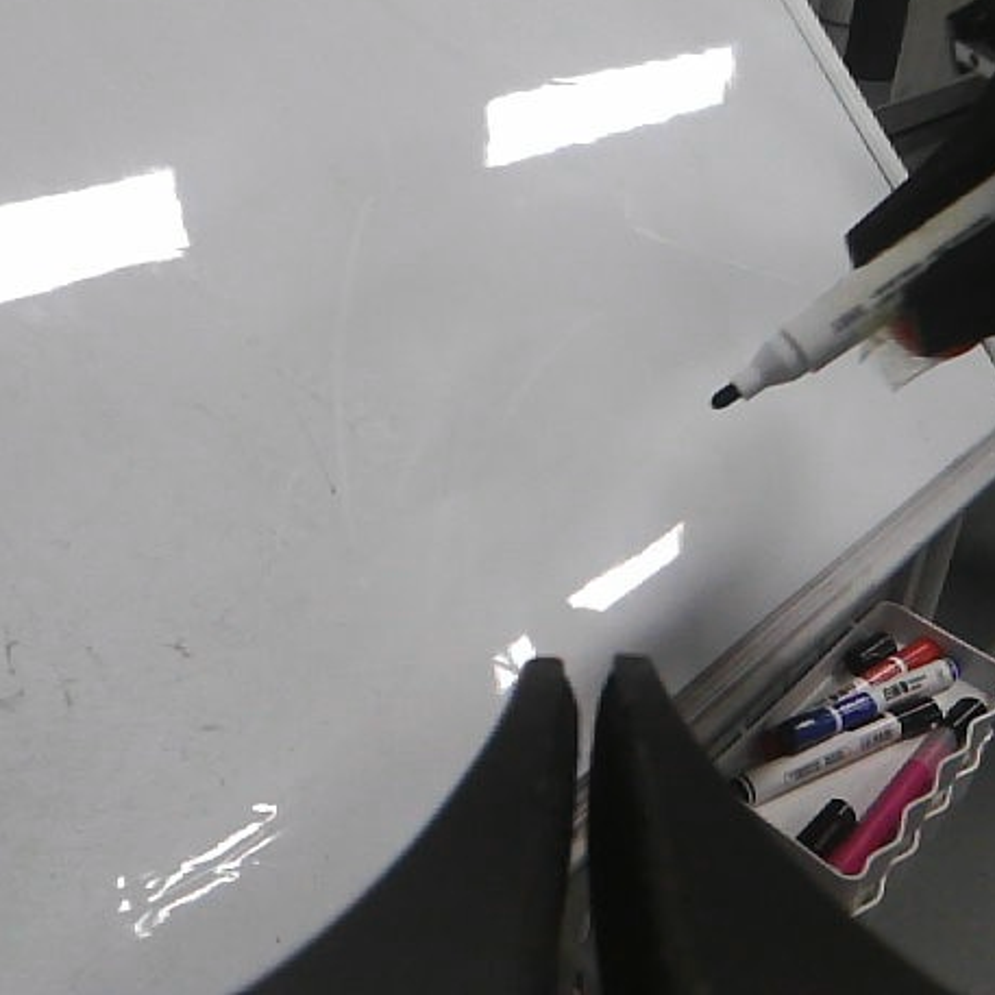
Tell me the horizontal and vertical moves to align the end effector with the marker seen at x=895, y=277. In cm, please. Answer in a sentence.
Move the gripper 7.6 cm to the right and 1.5 cm up.
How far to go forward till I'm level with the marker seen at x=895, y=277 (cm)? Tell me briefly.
Around 15.7 cm to go.
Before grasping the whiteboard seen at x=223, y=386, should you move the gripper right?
no
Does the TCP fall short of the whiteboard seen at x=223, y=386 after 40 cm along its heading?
no
